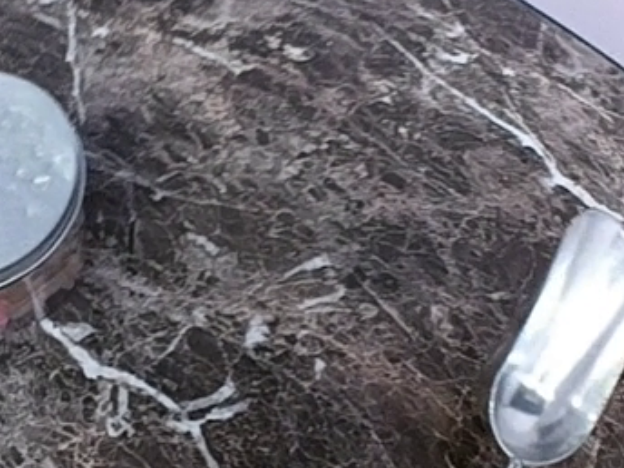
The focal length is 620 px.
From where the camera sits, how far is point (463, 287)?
30.1cm

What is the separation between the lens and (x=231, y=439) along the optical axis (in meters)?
0.238

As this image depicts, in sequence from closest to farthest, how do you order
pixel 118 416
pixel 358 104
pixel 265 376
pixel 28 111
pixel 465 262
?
pixel 28 111 → pixel 118 416 → pixel 265 376 → pixel 465 262 → pixel 358 104

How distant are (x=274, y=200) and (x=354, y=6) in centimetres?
15.6

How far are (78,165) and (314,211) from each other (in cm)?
12.6

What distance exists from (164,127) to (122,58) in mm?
50

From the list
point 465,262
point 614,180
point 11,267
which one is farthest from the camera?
point 614,180

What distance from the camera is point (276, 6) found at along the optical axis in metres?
0.354

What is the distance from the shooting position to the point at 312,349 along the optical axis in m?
0.265

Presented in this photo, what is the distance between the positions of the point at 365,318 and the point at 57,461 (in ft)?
0.479

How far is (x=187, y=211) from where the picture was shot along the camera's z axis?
27.8 centimetres

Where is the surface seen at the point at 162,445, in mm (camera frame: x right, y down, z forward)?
(-57, 83, 230)

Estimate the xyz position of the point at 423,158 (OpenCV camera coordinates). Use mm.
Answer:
(60, -40, 331)

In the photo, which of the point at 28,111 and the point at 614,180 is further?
the point at 614,180

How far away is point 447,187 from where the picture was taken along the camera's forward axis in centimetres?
32.6

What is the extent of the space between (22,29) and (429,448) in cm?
29.4

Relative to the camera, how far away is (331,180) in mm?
307

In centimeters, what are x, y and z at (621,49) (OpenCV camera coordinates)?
(25.5, -14.6, 45.1)

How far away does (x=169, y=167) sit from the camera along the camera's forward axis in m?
0.286

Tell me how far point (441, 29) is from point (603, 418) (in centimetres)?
25.3

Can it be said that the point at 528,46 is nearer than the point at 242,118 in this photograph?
No

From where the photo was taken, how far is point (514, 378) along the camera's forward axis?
24.2cm

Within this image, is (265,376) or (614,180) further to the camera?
(614,180)
